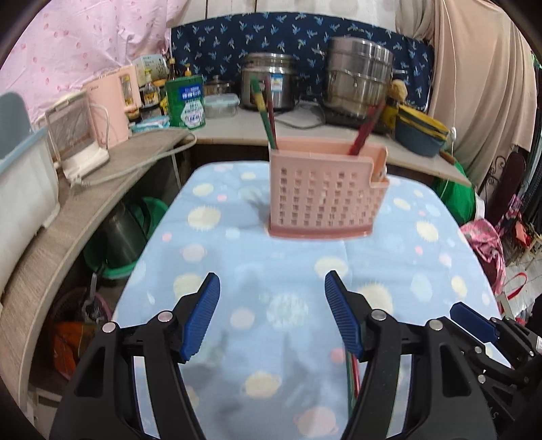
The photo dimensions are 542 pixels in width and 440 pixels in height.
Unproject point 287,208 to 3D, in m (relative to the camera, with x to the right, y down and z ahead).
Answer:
(0.024, -0.016, 0.299)

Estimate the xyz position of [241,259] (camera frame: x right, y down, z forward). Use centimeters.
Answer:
(-4.4, 5.9, 30.1)

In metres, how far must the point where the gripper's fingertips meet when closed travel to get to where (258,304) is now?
0.140

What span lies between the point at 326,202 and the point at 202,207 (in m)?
0.235

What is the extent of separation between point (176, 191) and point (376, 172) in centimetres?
62.5

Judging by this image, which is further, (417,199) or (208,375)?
(417,199)

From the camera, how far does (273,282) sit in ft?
0.898

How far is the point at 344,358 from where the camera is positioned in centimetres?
19.4

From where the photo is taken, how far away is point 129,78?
406 mm

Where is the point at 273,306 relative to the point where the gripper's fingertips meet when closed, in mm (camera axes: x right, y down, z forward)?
(3, 76, 117)

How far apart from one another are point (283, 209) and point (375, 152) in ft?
0.581

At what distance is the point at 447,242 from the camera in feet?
1.063

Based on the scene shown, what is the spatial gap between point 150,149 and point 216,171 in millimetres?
187

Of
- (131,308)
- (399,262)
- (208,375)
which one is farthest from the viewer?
(399,262)

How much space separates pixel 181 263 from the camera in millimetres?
290

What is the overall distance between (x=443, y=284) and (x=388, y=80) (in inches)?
28.55

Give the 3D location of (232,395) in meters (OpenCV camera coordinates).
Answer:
(-0.041, 0.189, 0.162)

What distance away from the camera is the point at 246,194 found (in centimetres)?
42.2

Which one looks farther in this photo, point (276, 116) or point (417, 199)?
point (276, 116)

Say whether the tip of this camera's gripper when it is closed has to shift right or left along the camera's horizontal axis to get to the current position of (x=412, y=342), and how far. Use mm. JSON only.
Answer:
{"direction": "right", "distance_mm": 57}

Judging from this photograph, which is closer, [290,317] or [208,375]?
[208,375]

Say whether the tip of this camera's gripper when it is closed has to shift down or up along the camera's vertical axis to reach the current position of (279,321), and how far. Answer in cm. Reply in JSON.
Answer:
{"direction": "down", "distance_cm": 9.0}

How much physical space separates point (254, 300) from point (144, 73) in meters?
1.081

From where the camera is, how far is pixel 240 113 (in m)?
0.766

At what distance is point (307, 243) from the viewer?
327 millimetres

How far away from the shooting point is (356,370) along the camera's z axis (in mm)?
179

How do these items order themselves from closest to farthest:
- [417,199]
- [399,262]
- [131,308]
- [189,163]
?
[131,308], [399,262], [417,199], [189,163]
